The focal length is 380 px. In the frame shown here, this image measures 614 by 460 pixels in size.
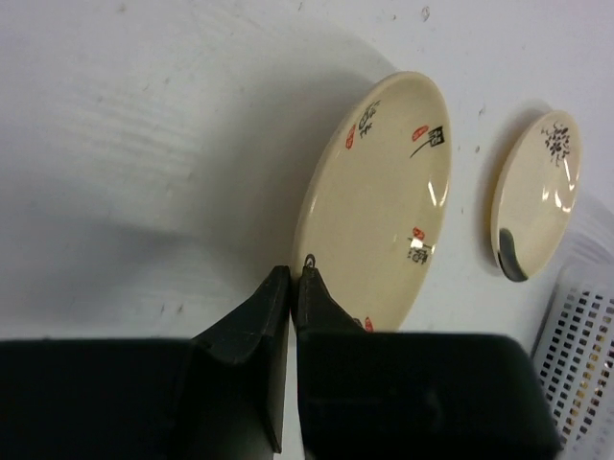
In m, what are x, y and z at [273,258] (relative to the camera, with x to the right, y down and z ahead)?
(-0.018, 0.012, 0.187)

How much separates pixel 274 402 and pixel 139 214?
0.290 feet

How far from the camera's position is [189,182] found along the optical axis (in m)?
0.153

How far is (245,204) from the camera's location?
170 millimetres

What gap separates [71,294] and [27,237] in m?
0.026

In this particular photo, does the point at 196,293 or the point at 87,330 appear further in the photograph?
the point at 196,293

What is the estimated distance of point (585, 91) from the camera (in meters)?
0.358

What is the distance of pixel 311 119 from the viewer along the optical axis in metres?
0.180

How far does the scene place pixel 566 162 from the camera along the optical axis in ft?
1.161

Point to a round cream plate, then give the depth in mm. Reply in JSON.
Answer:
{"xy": [385, 192], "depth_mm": 204}

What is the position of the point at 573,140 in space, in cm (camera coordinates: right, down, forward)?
(24.2, -8.7, 34.1)

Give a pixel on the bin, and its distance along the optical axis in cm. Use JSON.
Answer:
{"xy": [580, 355], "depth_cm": 39.9}

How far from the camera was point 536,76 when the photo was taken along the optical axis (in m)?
0.295

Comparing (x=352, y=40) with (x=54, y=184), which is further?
(x=352, y=40)

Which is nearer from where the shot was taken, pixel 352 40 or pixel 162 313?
pixel 162 313

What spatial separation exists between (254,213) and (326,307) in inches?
3.35

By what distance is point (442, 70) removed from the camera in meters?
0.227

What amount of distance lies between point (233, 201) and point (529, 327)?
1.303 feet

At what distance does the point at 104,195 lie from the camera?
0.443 ft
